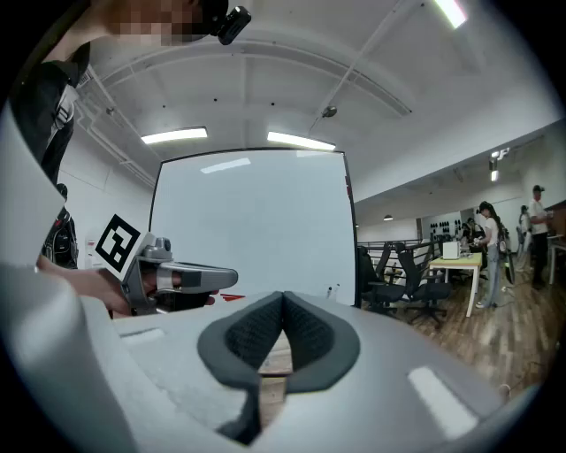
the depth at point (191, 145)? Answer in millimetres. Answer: I'd say 2570 mm.
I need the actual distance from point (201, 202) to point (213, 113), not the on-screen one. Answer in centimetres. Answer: About 259.6 cm.
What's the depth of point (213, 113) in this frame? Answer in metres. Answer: It's roughly 1.946 m from the lens.
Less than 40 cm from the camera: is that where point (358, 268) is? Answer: No
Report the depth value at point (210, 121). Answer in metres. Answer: The camera is 2.098 m from point (210, 121).
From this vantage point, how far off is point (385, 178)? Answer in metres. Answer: Estimated at 2.263 m.
